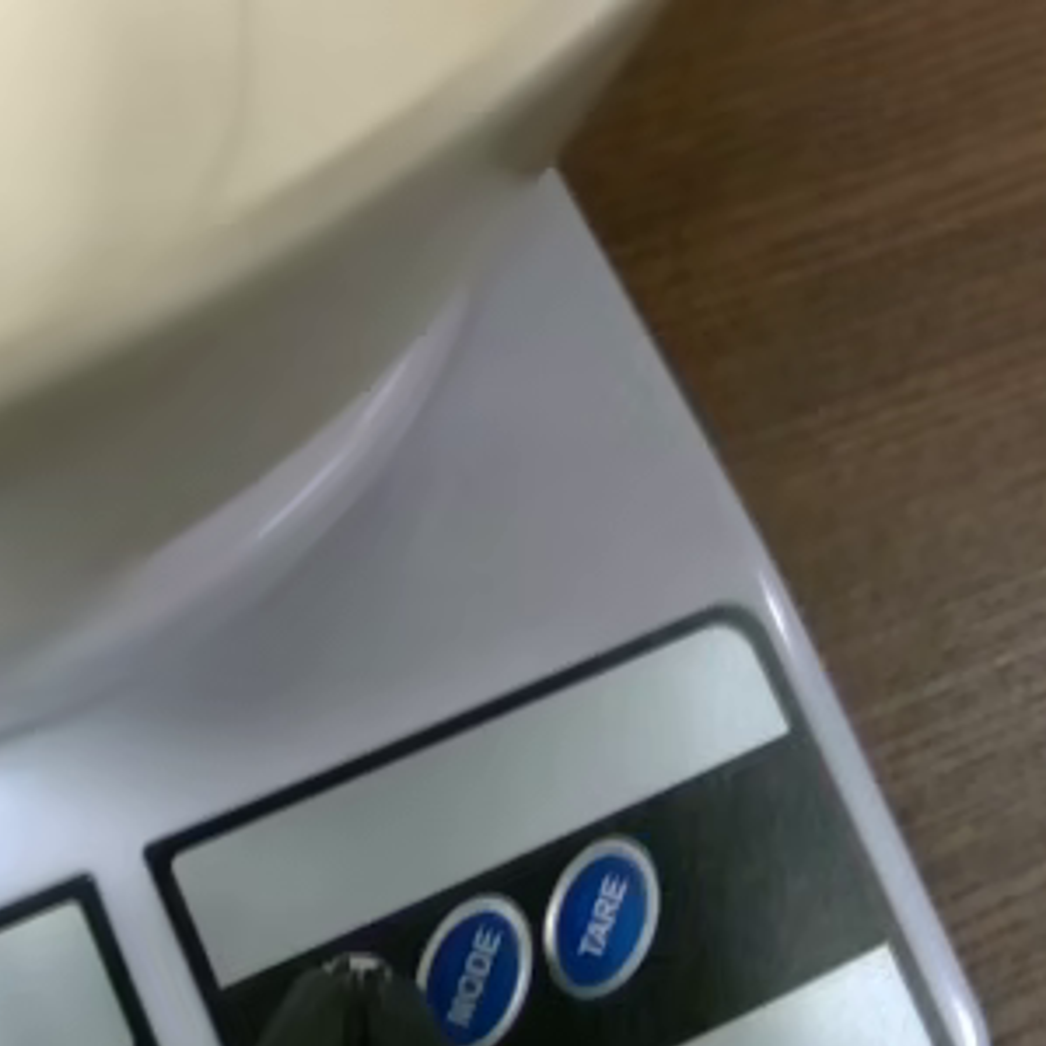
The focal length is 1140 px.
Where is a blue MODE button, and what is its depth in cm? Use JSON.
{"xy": [477, 967], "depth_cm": 11.1}
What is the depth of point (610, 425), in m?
0.125
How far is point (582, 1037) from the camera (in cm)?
11.1
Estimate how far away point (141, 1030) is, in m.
0.106
